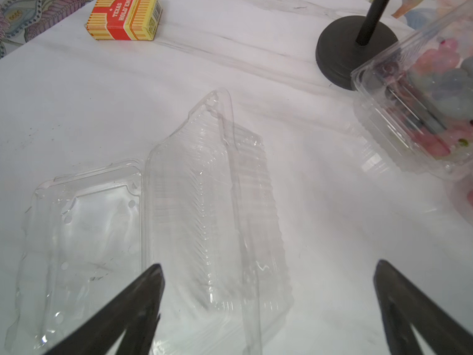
**Question:** Give the horizontal offset in the image from the fingertips to the dark grapes at pixel [459, 88].
**Answer:** 17.8cm right

**Question:** From the hand camera, give the dark grapes at pixel [459, 88]'s vertical offset from the gripper centerline.
**Answer:** 5.7cm up

**Question:** Is the gripper going to be short of the dark grapes at pixel [459, 88] even after moving 8cm in the direction it points? True or false?
**Answer:** true

